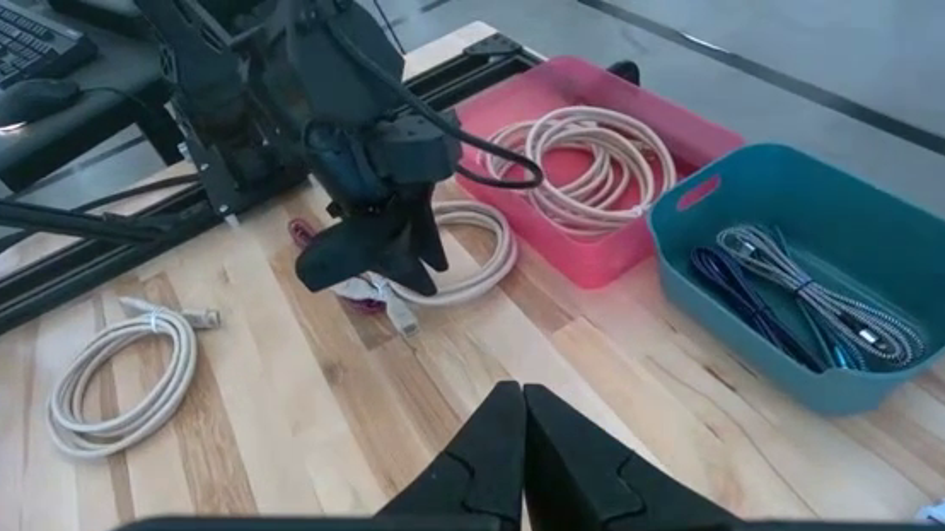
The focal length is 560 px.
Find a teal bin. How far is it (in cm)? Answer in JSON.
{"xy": [875, 248], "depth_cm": 40.6}
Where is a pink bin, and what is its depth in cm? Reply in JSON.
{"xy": [565, 82], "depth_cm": 62.7}
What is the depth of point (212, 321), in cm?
54.8
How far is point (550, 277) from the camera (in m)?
0.505
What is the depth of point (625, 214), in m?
0.494
